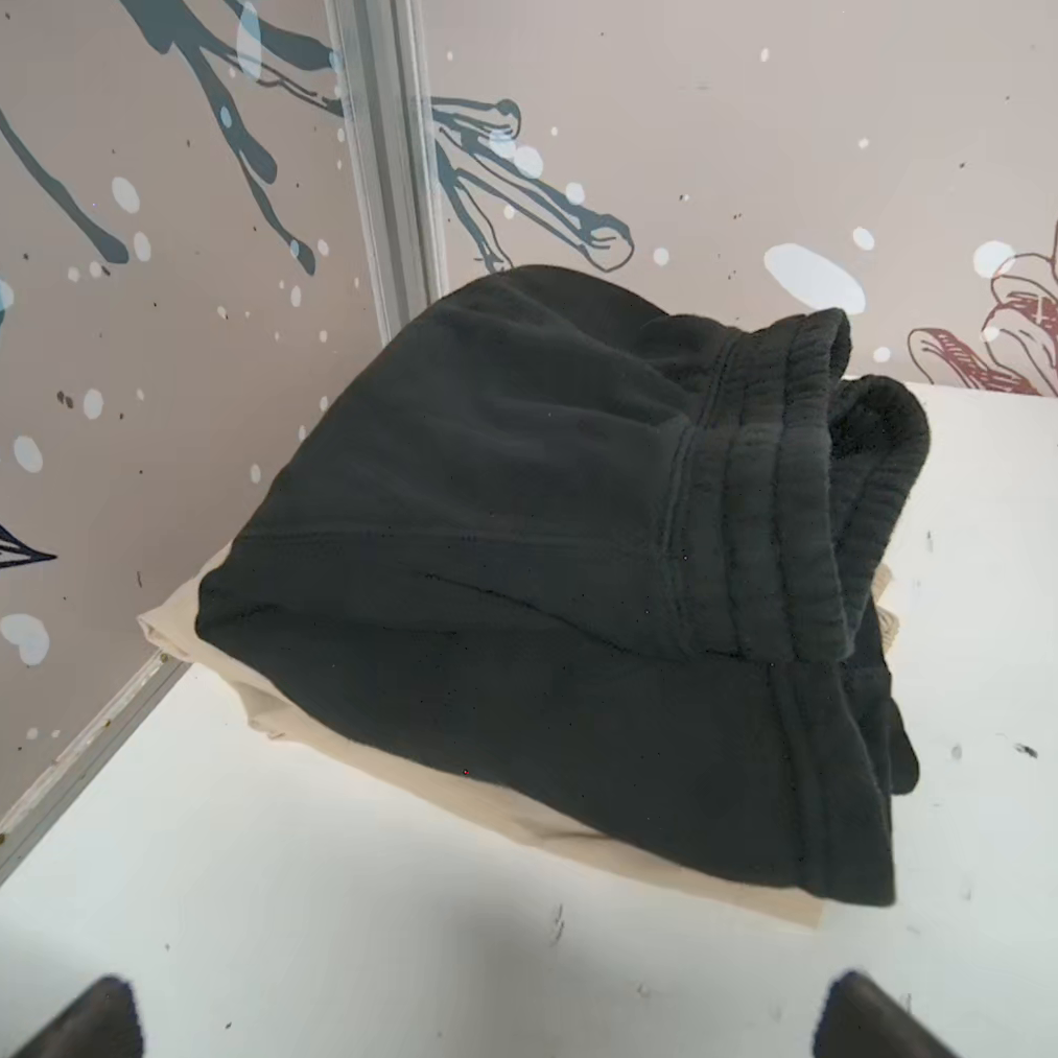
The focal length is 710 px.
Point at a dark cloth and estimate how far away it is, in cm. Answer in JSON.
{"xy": [543, 575], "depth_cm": 19.7}
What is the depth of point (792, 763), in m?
0.174
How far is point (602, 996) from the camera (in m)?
0.207
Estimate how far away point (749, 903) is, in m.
0.222
